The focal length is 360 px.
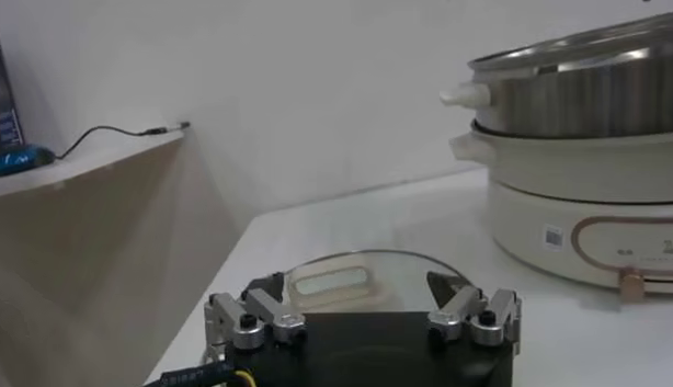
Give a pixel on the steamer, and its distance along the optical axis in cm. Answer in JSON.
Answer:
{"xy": [581, 94], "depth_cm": 27.6}

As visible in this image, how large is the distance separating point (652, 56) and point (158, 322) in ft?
3.221

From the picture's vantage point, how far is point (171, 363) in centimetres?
36.7

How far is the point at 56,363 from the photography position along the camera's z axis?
0.915 meters

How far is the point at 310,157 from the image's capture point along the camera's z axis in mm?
733

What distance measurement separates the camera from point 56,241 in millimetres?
808

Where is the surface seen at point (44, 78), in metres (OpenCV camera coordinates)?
(-0.584, -0.230, 0.714)

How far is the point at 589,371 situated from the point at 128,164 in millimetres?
810

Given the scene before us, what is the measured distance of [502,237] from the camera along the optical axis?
409mm

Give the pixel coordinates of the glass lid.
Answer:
(351, 276)

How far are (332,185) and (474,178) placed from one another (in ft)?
0.911

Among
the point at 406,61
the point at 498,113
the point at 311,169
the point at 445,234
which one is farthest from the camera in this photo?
the point at 311,169

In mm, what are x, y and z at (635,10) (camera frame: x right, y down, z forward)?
(510, -312, 608)

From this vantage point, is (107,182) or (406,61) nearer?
(406,61)

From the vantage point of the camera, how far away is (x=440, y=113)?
69.5 cm

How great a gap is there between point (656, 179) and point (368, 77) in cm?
49.7

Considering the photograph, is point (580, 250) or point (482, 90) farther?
point (482, 90)

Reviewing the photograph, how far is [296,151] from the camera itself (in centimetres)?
73.0

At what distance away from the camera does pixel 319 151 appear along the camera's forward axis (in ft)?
2.390
